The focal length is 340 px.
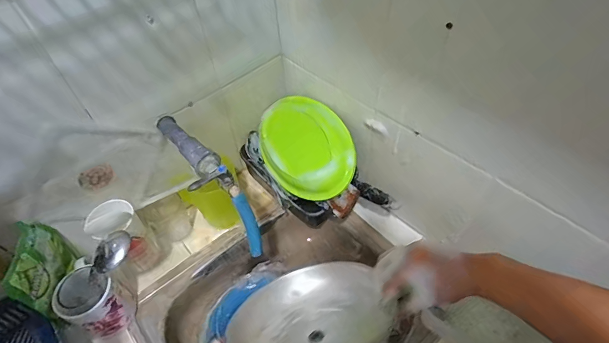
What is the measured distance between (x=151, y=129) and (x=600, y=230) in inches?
24.20

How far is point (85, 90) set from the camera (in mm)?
459

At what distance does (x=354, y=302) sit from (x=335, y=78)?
0.352 metres

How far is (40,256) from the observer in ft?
1.621

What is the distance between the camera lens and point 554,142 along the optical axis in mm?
357

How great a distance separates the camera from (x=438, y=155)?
0.503m

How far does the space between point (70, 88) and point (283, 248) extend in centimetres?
48.8

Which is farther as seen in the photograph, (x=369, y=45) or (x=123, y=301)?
(x=123, y=301)

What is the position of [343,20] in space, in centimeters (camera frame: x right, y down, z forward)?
(5.6, -21.8, 49.6)

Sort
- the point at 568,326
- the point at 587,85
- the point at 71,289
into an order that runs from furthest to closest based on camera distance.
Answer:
1. the point at 71,289
2. the point at 568,326
3. the point at 587,85

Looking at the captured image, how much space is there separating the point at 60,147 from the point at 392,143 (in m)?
0.488

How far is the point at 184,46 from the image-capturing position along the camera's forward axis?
518mm

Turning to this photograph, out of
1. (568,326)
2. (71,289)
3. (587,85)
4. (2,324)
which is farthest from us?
(71,289)

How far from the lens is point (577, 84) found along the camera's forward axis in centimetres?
29.7

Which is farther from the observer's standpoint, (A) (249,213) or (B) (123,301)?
(B) (123,301)

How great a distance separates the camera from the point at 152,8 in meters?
0.457

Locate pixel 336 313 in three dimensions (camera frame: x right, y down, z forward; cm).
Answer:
(4.1, 18.4, 44.6)

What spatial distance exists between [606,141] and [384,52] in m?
0.266

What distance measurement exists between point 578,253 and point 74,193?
0.692m

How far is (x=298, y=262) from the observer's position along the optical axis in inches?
29.70

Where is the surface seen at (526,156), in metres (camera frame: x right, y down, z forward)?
(0.253, -0.017, 0.393)

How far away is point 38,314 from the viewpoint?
0.489m

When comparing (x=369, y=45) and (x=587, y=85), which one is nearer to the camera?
(x=587, y=85)
